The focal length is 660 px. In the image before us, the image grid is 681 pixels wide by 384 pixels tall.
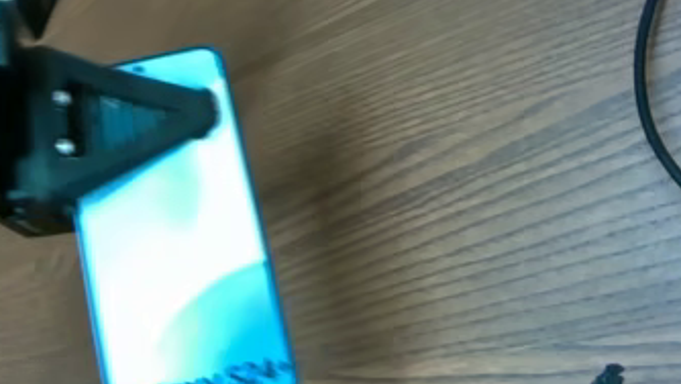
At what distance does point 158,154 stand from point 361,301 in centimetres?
17.0

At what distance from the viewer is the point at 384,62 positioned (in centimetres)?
40.5

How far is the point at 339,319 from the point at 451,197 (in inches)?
3.83

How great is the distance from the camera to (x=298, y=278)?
0.41 meters

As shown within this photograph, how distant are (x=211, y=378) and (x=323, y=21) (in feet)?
0.86

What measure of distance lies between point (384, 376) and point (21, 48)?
0.827 feet

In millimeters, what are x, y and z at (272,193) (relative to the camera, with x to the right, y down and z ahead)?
(-46, 1, 434)

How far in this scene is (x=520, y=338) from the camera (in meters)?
0.34

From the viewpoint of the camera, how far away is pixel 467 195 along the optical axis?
14.35 inches

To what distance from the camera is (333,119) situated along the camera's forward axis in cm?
41.7

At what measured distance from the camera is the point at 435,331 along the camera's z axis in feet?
1.19

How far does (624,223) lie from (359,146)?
0.15 meters

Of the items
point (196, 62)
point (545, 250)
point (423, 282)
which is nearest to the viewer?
point (196, 62)

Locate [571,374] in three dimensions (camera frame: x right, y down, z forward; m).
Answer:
(0.107, 0.085, 0.326)

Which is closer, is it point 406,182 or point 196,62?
point 196,62

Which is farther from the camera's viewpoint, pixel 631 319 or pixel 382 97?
pixel 382 97

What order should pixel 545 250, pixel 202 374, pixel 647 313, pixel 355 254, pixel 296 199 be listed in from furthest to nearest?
pixel 296 199
pixel 355 254
pixel 545 250
pixel 647 313
pixel 202 374

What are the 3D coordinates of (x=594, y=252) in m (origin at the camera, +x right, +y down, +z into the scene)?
(0.118, 0.028, 0.329)

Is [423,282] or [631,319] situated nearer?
[631,319]

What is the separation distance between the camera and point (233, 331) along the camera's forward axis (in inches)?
9.99

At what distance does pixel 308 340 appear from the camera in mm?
402

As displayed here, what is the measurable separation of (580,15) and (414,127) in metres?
0.10

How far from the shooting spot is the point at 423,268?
0.37m
